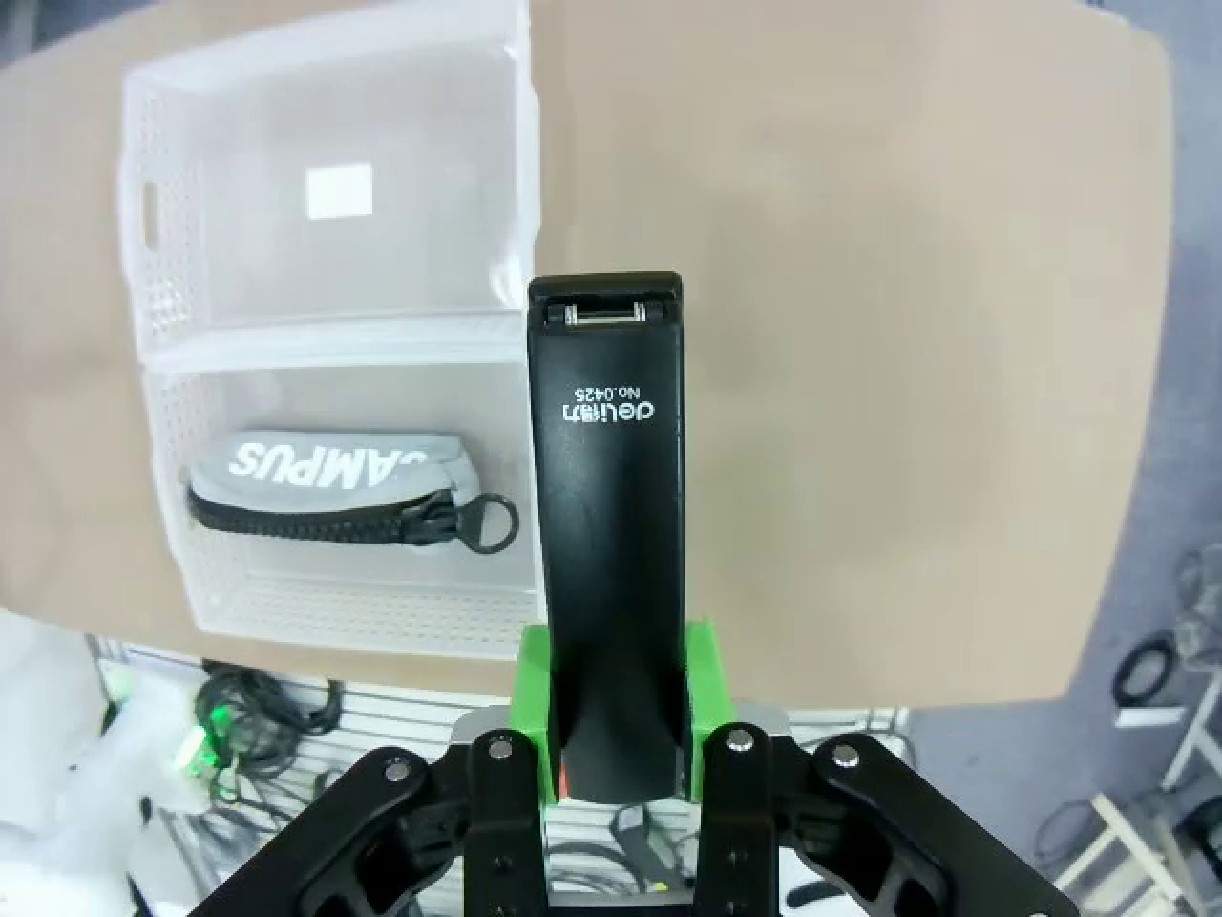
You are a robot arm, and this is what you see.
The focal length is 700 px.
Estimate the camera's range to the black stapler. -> Roughly 5.2 inches.
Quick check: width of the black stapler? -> About 1.1 inches, judging by the image.
